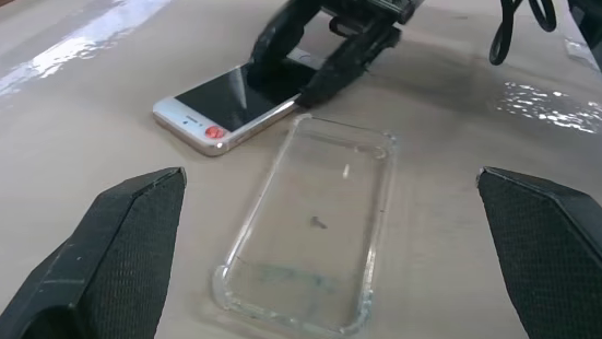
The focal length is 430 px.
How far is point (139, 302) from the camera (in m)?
0.07
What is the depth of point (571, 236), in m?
0.07
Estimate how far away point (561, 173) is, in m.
0.23
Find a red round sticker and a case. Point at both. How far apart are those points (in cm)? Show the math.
Red round sticker: pixel (213, 131), depth ~ 22.7 cm
Case: pixel (296, 272), depth ~ 17.3 cm
Gap across the image ~ 7.5 cm
Depth gap = 22.7 - 17.3 = 5.4 cm
Straight-line distance = sqrt(gap across the image**2 + depth gap**2) = sqrt(7.5**2 + 5.4**2) = 9.2 cm
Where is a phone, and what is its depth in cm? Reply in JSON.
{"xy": [223, 112], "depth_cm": 24.3}
